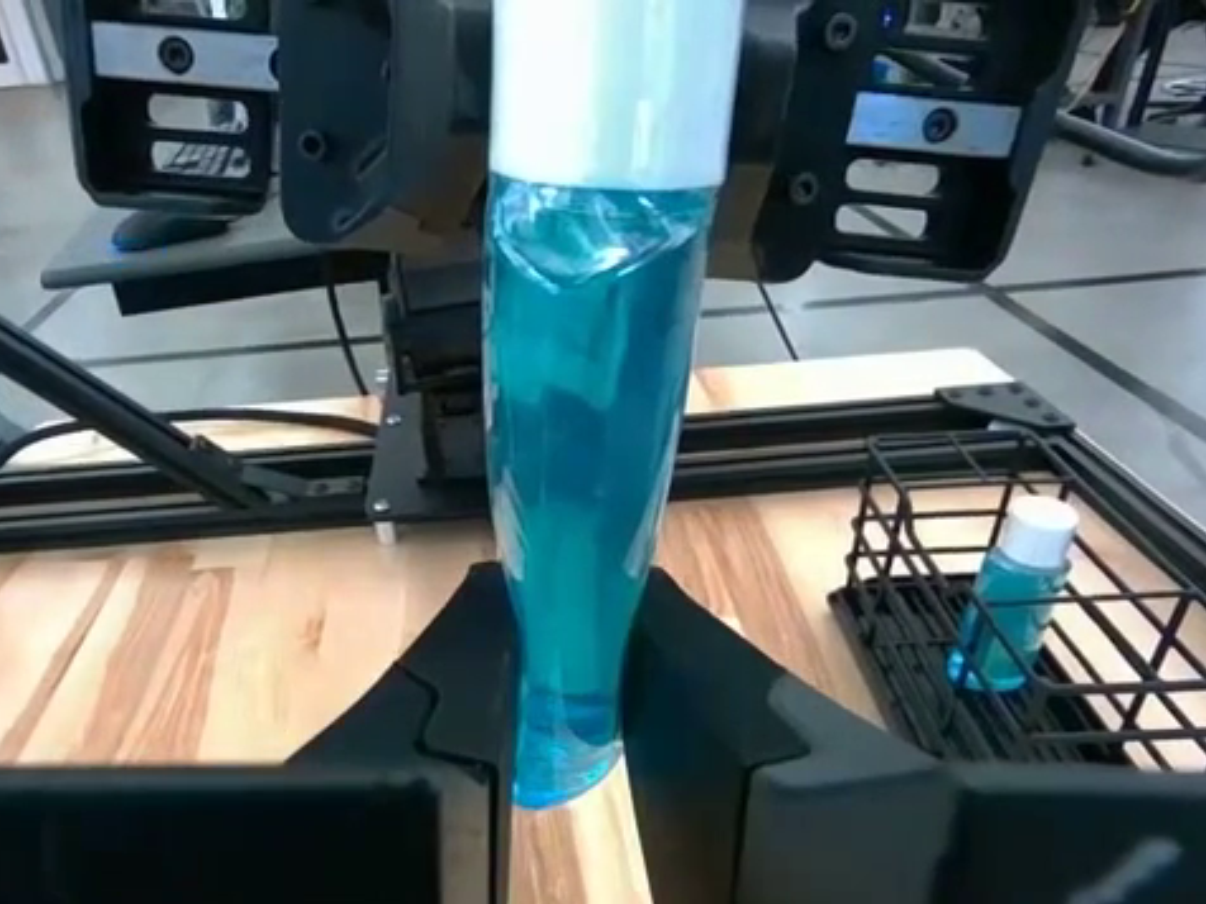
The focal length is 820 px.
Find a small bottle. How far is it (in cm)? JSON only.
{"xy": [1024, 568], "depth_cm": 31.5}
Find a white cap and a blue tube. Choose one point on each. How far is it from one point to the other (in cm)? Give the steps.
White cap: at (1040, 520), depth ≈ 31.3 cm
Blue tube: at (596, 251), depth ≈ 7.0 cm
Offset across the image ≈ 20.8 cm
Depth offset = 31.3 - 7.0 = 24.3 cm
Distance = √(offset across the image² + depth offset²) = √(20.8² + 24.3²) = 32.0 cm
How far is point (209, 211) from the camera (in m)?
0.167
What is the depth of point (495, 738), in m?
0.064
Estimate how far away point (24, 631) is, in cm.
45.8
